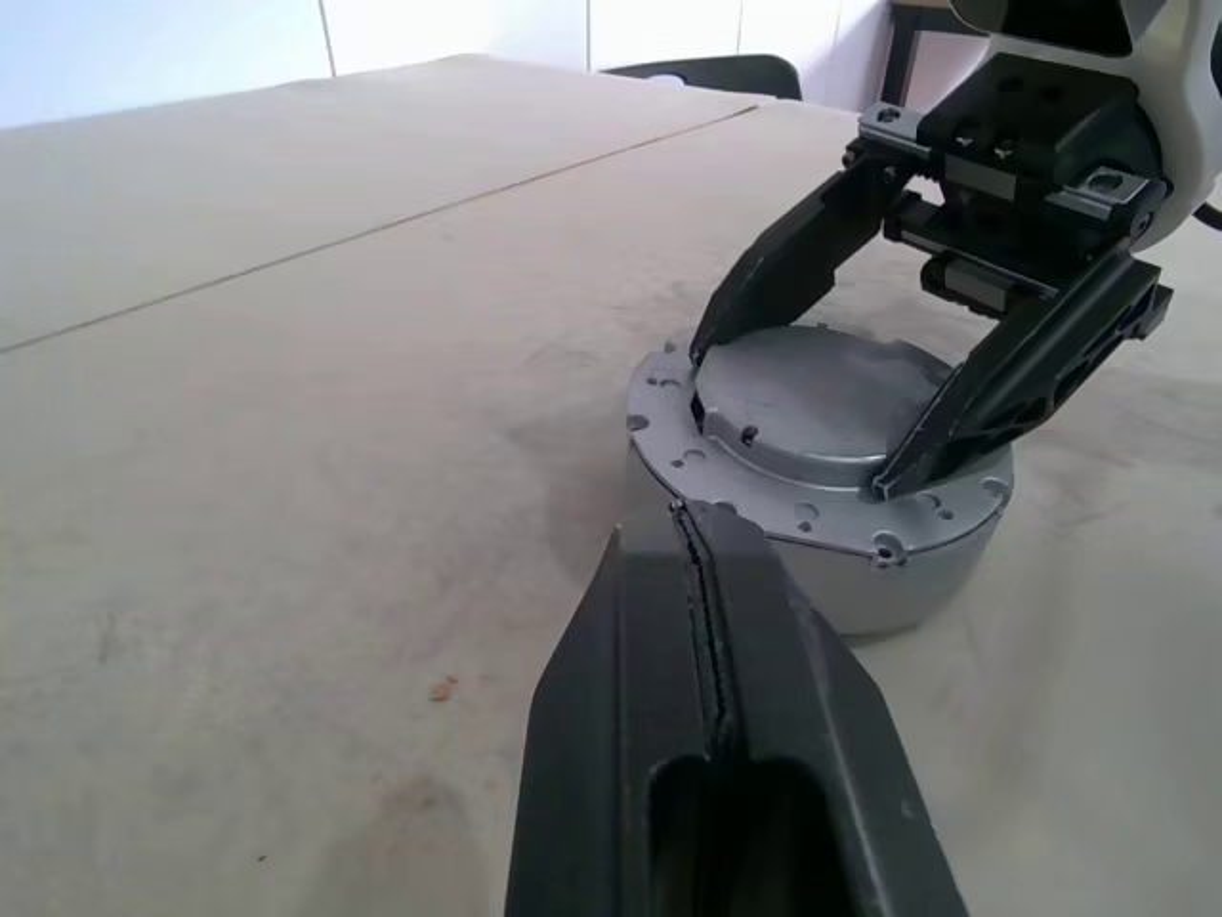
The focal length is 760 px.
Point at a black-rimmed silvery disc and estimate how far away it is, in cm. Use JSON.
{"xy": [774, 434], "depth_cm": 16.4}
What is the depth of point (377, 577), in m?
0.179
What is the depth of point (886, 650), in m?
0.163
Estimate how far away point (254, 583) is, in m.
0.176
